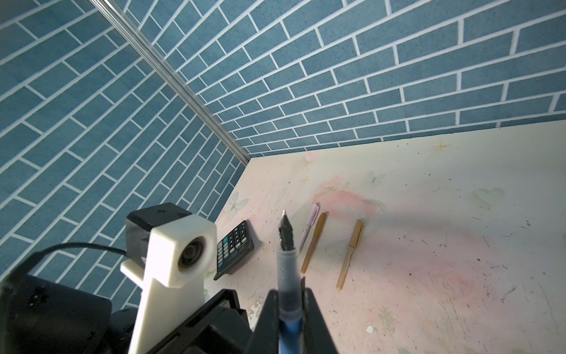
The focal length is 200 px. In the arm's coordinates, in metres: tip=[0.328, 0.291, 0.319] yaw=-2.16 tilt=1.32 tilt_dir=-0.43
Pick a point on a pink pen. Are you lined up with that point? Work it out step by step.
Pink pen: pixel (315, 208)
Spot straight below the gripper: (285, 299)
Error right in the picture ~ -0.087 m, after correcting for the viewing angle (in raw pixels, the point is right of the landing spot)
Error up in the picture ~ 0.293 m
Picture right, in the arm's axes = (cos(yaw), sin(yaw)) = (cos(-2.16), sin(-2.16)) = (-0.556, -0.831)
Picture up, in the arm's axes = (-sin(yaw), cos(yaw)) = (0.831, -0.556)
Move = error right * picture right + error up * picture up = -0.087 * (-0.556, -0.831) + 0.293 * (0.831, -0.556) = (0.292, -0.091) m
Goal = tip + move = (0.328, 0.291) + (0.292, -0.091) = (0.620, 0.200) m
Length of the move = sqrt(0.292**2 + (-0.091)**2) = 0.306 m
Lined up (within 0.02 m)? 0.306 >= 0.02, so no
